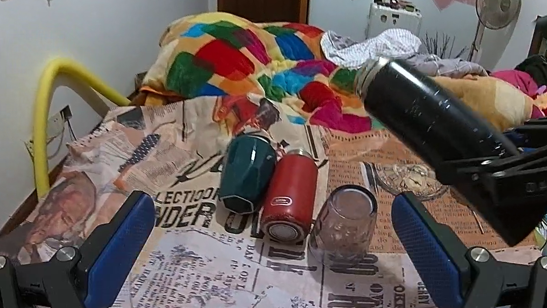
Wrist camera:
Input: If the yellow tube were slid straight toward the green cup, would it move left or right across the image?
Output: right
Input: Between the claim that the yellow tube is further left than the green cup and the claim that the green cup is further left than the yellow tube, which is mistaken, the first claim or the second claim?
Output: the second claim
